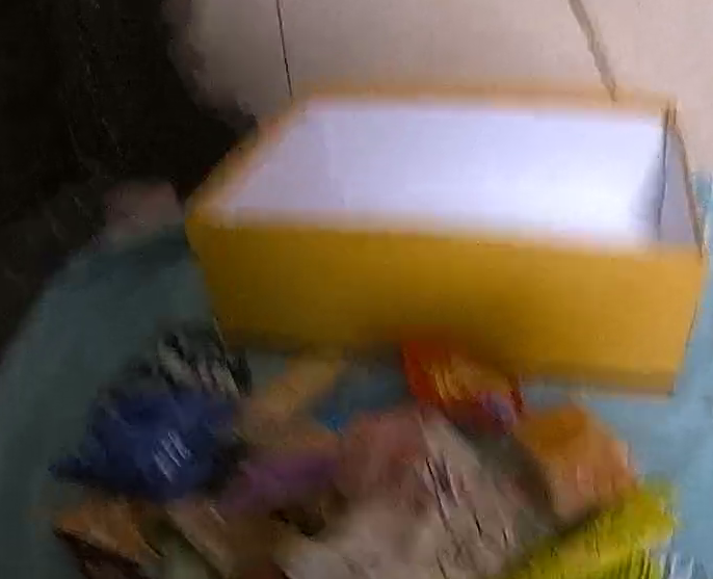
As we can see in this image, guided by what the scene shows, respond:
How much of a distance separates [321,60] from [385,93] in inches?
4.18

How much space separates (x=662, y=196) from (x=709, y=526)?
0.310 m

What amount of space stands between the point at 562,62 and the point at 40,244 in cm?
50.7

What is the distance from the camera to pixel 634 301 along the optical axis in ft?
1.129

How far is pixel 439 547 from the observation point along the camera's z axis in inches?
10.70

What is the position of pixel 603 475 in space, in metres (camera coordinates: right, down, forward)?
(0.125, 0.094, 0.299)

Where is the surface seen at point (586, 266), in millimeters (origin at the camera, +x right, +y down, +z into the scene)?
(126, -15, 341)

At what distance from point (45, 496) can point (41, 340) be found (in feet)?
0.533

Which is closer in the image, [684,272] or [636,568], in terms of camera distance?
[636,568]

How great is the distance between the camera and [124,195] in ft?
2.190

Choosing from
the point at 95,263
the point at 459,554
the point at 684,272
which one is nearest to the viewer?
the point at 459,554

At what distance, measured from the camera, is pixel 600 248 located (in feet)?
1.085

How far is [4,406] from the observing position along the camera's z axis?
0.478 meters

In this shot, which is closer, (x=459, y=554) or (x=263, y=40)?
(x=459, y=554)

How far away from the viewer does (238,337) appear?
0.475 m

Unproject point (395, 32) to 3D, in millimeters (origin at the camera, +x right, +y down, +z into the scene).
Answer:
(24, -250, 589)

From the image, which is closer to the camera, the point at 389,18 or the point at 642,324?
the point at 642,324

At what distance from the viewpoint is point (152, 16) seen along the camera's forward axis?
55.5cm

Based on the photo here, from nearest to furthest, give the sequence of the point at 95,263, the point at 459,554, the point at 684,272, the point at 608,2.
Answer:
the point at 459,554, the point at 684,272, the point at 608,2, the point at 95,263

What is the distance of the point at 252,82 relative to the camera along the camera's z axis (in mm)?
667

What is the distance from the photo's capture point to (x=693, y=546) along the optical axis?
0.980 ft

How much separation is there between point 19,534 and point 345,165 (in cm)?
42.7

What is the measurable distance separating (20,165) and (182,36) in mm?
214
